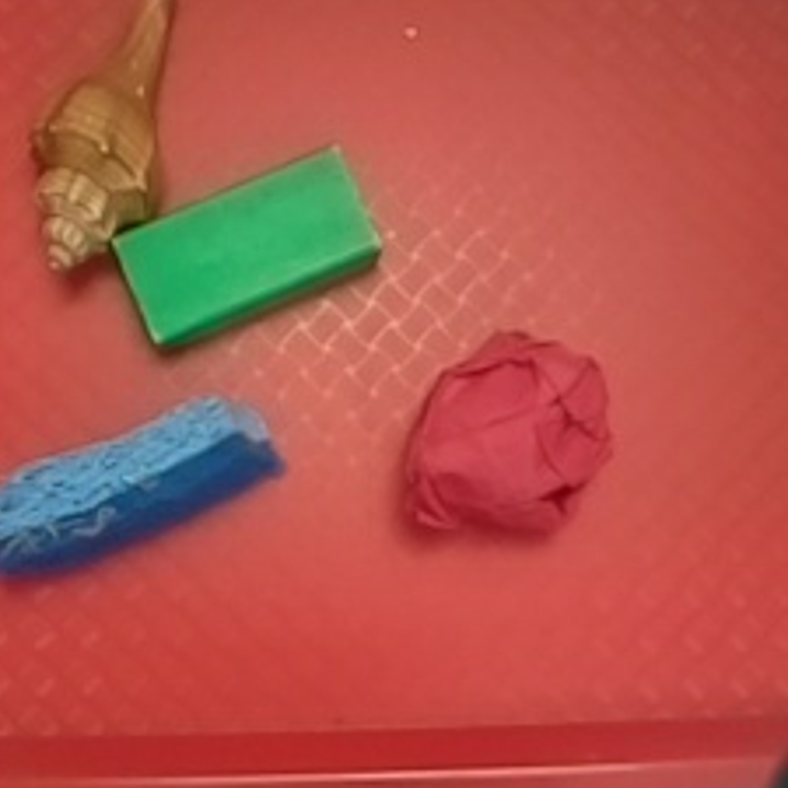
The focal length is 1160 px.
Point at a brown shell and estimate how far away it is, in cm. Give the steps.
Pixel: (110, 138)
Opposite edges: (41, 119), (156, 127)
Apparent size = √((156 - 41)² + (127 - 119)²) = 115 px
Actual size ≈ 2.8 cm
Distance = focal length × actual size / apparent size = 1160 × 2.8 / 115 = 28.2 cm
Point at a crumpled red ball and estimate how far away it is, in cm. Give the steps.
Pixel: (502, 436)
Opposite edges: (408, 436), (611, 436)
Apparent size = 611 - 408 = 203 px
Actual size ≈ 4.6 cm
Distance = focal length × actual size / apparent size = 1160 × 4.6 / 203 = 26.3 cm
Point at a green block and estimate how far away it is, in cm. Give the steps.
Pixel: (250, 239)
Opposite edges: (134, 298), (363, 200)
Apparent size = √((363 - 134)² + (298 - 200)²) = 249 px
Actual size ≈ 6.1 cm
Distance = focal length × actual size / apparent size = 1160 × 6.1 / 249 = 28.4 cm
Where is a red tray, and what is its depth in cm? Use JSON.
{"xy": [330, 768], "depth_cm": 27.6}
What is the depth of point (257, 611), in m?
0.291
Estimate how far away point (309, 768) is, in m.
0.276
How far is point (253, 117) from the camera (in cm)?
30.2
